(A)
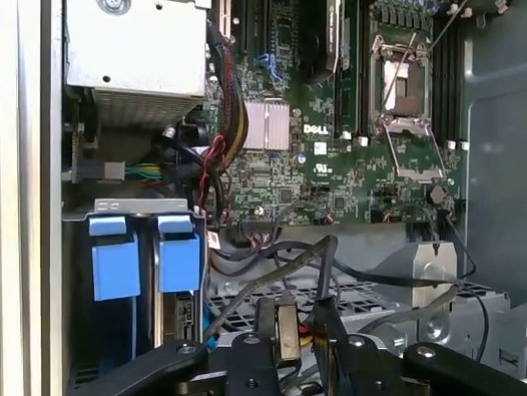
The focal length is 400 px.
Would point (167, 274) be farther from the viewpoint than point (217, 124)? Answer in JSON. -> {"answer": false}
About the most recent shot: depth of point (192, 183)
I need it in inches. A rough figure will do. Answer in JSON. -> {"answer_in": 11}
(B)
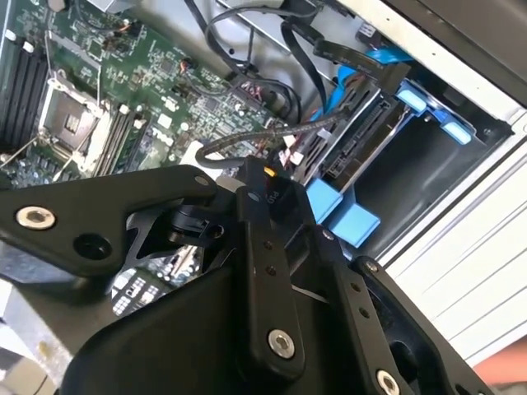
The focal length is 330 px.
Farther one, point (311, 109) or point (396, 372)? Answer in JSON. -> {"answer": "point (311, 109)"}
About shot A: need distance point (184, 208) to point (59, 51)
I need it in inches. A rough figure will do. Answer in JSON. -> {"answer_in": 4}
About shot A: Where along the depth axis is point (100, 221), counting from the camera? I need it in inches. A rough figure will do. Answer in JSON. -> {"answer_in": 7}
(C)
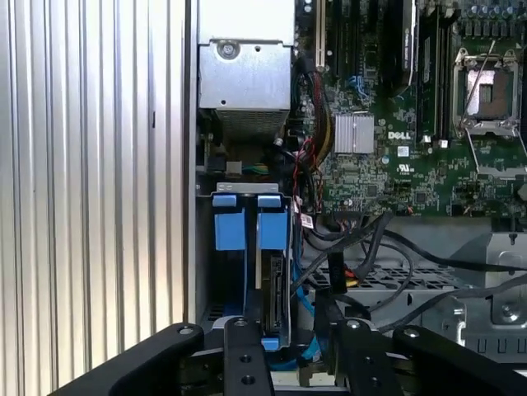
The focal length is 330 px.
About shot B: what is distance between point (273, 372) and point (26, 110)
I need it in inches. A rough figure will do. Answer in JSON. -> {"answer_in": 18}
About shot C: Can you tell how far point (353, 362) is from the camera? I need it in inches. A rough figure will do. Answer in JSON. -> {"answer_in": 3}
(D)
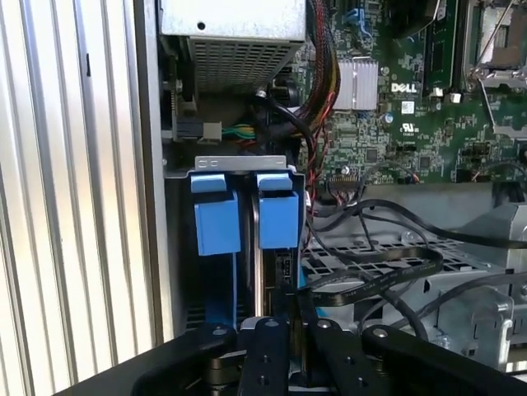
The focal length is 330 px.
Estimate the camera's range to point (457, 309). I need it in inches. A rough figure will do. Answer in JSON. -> {"answer_in": 9}
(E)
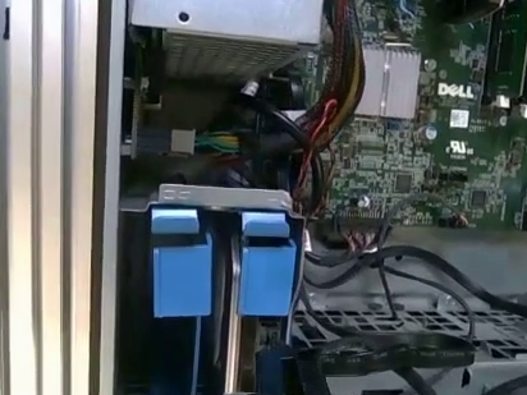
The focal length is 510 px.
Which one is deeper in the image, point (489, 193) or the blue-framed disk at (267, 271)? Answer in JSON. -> {"answer": "point (489, 193)"}
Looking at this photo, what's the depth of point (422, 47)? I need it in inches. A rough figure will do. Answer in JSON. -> {"answer_in": 13}
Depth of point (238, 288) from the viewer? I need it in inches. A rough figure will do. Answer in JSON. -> {"answer_in": 7}
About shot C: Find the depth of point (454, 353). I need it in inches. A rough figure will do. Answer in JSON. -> {"answer_in": 4}
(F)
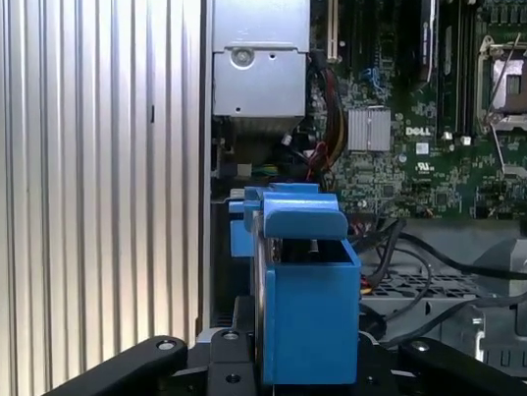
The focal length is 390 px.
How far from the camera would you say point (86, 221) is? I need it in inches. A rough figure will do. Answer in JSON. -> {"answer_in": 16}
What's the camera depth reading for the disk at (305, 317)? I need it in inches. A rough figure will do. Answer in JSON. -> {"answer_in": 4}
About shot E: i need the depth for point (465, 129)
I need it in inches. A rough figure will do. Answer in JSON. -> {"answer_in": 14}
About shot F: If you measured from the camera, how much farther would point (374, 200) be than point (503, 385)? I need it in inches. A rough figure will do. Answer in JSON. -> {"answer_in": 13}
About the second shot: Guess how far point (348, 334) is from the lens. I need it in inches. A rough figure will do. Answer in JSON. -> {"answer_in": 3}
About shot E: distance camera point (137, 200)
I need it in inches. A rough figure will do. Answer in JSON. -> {"answer_in": 7}
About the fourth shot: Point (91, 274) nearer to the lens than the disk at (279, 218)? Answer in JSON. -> {"answer": false}
